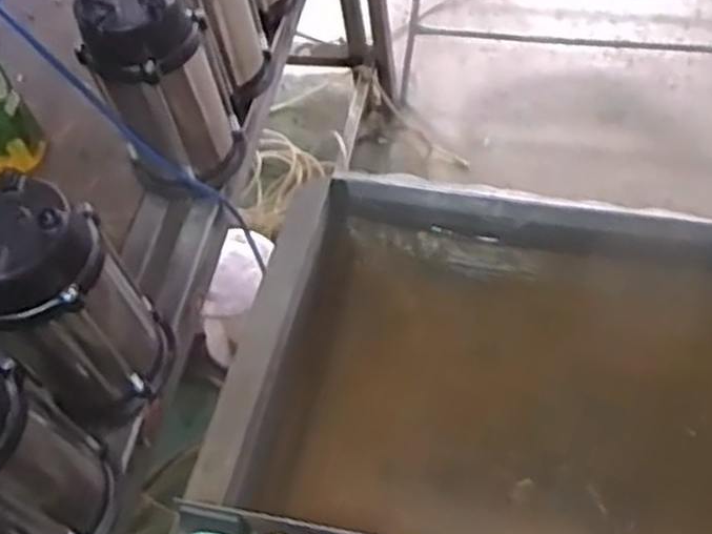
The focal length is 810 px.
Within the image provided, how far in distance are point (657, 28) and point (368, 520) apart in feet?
5.532

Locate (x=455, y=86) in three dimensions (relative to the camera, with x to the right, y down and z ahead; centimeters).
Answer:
(27.6, -49.4, 217.3)

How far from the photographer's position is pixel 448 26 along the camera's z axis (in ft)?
7.087

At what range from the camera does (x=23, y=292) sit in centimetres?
69.7

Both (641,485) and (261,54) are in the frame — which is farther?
(261,54)

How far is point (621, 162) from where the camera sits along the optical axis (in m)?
1.948

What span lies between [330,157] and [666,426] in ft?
3.882

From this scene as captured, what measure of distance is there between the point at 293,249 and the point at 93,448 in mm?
301

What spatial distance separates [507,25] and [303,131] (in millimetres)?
630

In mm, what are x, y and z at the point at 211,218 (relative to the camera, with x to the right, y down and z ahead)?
(-173, -61, 1003)

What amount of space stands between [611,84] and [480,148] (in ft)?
1.356

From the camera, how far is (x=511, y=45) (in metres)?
2.145

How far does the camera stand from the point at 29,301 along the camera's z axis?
2.308ft

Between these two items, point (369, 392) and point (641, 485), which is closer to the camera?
point (641, 485)

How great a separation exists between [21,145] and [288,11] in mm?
417

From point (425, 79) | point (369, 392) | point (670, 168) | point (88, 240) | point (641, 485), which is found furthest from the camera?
point (425, 79)

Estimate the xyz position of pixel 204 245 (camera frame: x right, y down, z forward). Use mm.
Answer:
(-180, -27, 994)

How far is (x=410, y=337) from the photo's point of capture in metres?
1.047

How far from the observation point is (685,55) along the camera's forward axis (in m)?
2.037

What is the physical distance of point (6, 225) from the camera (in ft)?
2.317

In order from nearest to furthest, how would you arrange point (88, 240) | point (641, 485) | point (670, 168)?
point (88, 240) → point (641, 485) → point (670, 168)

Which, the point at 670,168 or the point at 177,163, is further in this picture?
the point at 670,168

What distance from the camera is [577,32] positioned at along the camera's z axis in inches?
84.41
